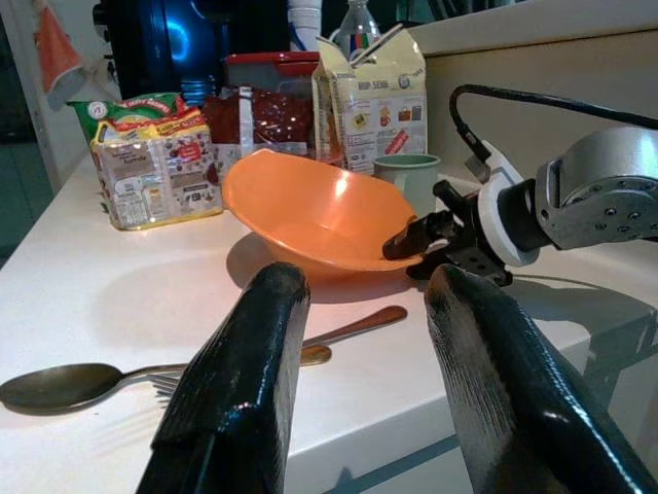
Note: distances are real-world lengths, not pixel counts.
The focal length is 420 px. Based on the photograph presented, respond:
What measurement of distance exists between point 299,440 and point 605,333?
0.789 feet

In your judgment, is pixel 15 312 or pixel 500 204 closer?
pixel 500 204

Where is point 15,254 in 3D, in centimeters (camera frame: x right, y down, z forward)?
(-36.4, 0.9, 47.6)

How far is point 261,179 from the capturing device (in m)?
0.422

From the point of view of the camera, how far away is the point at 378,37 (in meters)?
0.622

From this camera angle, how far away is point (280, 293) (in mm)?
80

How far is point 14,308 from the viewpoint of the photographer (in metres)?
0.356

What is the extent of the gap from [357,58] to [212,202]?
29.9 centimetres

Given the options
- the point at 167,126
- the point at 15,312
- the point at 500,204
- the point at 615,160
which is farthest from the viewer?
the point at 167,126

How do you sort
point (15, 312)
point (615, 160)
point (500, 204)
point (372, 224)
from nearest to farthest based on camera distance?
point (615, 160) → point (500, 204) → point (15, 312) → point (372, 224)

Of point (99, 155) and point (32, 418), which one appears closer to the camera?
point (32, 418)

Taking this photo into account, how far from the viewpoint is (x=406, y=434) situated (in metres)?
0.249

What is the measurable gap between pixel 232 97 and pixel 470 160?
375 mm

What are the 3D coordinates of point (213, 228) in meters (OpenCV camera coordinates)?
(-0.153, -0.023, 0.536)

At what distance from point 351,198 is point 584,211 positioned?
0.259 metres

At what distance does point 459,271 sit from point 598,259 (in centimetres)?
39.9

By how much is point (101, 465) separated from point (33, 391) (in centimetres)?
8.0

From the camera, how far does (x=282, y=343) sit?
0.221 feet

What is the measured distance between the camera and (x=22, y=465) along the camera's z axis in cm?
20.7

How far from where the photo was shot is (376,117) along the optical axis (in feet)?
1.846

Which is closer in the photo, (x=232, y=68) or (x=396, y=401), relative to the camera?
(x=396, y=401)

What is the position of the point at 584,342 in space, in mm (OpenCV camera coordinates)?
(182, 69, 299)

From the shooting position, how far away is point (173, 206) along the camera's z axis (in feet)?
1.815
